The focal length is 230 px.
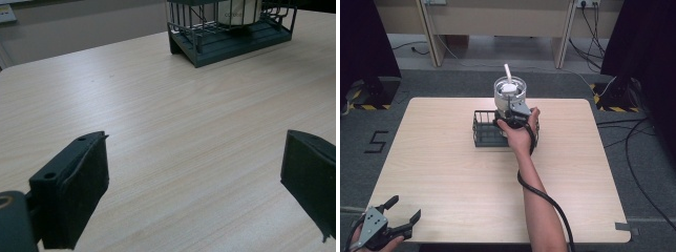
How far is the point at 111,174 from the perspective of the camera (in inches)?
8.61

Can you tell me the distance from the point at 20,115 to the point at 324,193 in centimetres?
36.9

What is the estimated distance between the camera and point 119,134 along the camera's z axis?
26.8 centimetres

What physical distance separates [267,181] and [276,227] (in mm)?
42

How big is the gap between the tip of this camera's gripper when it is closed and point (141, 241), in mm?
96

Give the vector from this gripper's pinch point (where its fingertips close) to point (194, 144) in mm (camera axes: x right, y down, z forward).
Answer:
(14, 12, 126)

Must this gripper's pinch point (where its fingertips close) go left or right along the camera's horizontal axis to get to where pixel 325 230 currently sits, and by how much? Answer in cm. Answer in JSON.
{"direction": "right", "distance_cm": 3.9}

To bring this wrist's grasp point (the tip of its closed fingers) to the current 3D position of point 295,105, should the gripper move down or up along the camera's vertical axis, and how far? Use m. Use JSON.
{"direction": "up", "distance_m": 0.033}

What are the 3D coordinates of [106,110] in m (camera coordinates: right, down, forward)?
(-0.083, -0.021, 0.313)

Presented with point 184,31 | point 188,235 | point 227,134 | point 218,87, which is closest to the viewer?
point 188,235

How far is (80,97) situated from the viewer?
1.162 ft

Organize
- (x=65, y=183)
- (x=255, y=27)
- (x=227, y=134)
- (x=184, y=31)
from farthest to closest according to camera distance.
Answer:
(x=255, y=27), (x=184, y=31), (x=227, y=134), (x=65, y=183)

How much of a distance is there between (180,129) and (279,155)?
0.350 feet

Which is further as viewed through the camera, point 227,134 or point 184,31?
point 184,31

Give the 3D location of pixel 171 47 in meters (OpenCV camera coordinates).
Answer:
(0.008, -0.156, 0.447)

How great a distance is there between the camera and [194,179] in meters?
0.201

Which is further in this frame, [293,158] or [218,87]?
[218,87]

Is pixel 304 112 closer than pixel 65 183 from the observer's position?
No

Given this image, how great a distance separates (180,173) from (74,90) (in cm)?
25.4

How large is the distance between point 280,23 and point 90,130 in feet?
1.384

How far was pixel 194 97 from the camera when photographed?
31.5 cm

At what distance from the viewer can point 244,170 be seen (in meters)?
0.202

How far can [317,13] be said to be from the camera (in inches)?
24.20

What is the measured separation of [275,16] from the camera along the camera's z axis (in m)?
0.464

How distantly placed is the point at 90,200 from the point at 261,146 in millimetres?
186

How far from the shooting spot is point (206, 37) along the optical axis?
0.428 meters

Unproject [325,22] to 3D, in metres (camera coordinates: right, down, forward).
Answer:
(0.385, -0.252, 0.535)
